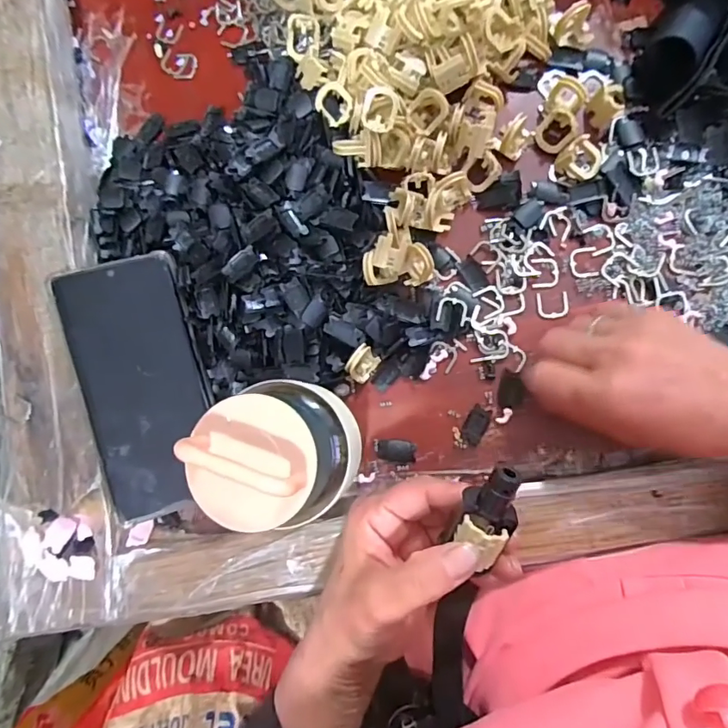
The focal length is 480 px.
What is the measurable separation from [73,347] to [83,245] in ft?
0.233

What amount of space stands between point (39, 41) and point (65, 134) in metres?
0.065

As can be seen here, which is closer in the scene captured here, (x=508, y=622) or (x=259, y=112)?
(x=508, y=622)

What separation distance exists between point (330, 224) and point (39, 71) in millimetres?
228

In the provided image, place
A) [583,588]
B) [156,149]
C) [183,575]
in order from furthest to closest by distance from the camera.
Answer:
[156,149]
[183,575]
[583,588]

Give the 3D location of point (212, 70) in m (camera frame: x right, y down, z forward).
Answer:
(-0.110, -0.214, 0.349)

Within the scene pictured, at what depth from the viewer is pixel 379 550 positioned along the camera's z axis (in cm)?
23.5

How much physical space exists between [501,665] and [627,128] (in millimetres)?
327

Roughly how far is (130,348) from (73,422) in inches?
2.40

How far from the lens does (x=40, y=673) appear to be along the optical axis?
15.92 inches

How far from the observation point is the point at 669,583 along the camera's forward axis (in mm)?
245

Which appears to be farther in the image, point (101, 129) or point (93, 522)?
point (101, 129)

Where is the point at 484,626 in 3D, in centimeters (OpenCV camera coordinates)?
(7.1, 15.5, 28.2)

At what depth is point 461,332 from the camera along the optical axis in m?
0.308

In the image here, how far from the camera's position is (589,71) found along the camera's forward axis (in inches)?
12.32

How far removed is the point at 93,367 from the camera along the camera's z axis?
299 mm

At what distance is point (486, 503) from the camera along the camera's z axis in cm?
21.5

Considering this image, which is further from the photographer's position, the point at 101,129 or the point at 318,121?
the point at 101,129

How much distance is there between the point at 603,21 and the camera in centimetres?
31.7

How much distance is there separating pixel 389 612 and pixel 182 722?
58.3 cm

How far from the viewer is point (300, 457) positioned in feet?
0.688

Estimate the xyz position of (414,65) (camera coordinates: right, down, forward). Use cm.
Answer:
(3.1, -18.4, 29.6)

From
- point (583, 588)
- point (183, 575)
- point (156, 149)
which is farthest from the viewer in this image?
point (156, 149)
